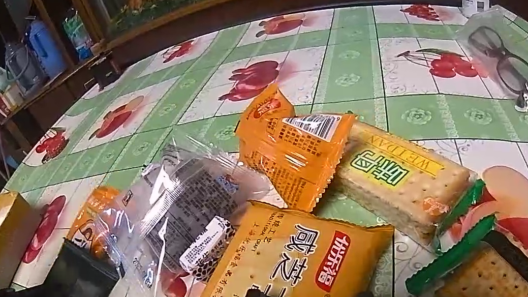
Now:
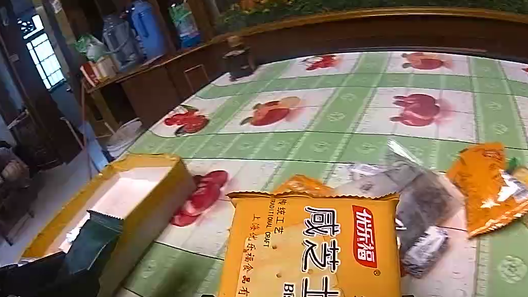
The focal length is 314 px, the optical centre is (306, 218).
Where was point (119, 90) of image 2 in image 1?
[28, 115]
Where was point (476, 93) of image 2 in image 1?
[332, 45]
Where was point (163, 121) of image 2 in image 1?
[35, 150]
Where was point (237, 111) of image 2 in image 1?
[91, 124]
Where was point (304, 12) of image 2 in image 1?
[190, 1]
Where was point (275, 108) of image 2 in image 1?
[120, 113]
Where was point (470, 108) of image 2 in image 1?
[318, 63]
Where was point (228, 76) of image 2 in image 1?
[97, 86]
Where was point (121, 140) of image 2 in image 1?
hidden
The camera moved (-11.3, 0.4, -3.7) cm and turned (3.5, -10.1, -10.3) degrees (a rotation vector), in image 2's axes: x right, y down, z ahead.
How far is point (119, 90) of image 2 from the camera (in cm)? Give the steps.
In image 1: (28, 115)
Lens distortion: too large to triangulate
Depth by eye: about 173.0 cm
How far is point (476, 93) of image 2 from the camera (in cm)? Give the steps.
In image 1: (332, 45)
Lens distortion: too large to triangulate
Depth by eye: about 35.7 cm
